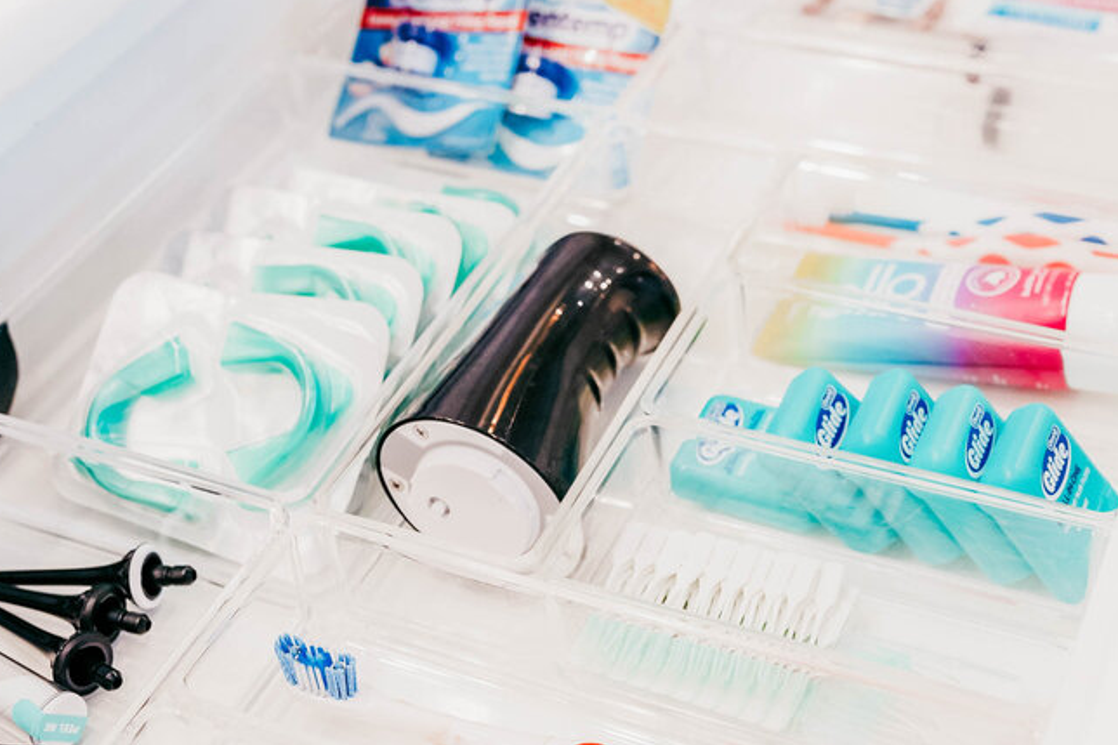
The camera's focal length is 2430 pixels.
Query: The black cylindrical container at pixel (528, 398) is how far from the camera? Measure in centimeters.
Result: about 68.1 cm
